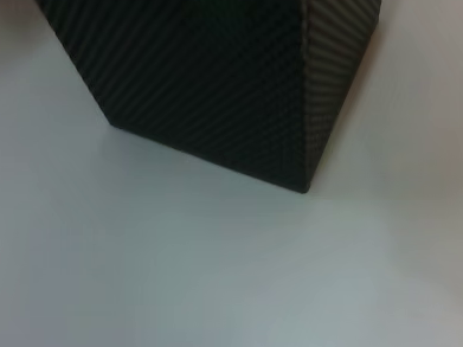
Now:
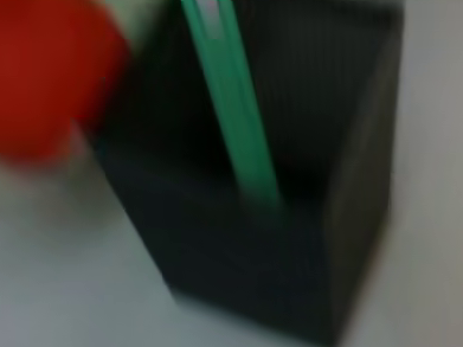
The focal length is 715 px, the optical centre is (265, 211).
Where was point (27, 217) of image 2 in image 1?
out of view
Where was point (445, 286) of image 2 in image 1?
[438, 110]
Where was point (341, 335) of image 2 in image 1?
[314, 169]
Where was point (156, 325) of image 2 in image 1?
[94, 160]
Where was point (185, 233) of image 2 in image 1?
[115, 29]
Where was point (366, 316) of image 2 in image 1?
[343, 148]
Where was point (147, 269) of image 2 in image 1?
[81, 95]
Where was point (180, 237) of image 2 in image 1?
[110, 36]
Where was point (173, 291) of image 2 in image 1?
[113, 120]
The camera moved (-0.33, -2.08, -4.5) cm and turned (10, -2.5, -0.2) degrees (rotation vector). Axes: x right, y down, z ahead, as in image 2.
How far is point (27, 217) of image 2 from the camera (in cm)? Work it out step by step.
Match in image 1: out of view, so can't triangulate
Depth by eye ~ 32.0 cm
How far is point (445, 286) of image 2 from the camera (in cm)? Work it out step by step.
Match in image 1: (438, 110)
Lens distortion: small
Without the rotation = (438, 110) rotated by (-10, 2.5, 0.2) degrees = (470, 236)
Shift in y = 236 - 286 = -50 px
Pixels from centre = 236 - 211 = 25 px
Depth = (focal length * move down - pixels from centre * move ahead) / shift = (715 * (-2.08) - 25 * (-4.5)) / (-50) = (-1487.2 - (-112.5)) / (-50) = -1374.7 / (-50) = 27.5 cm
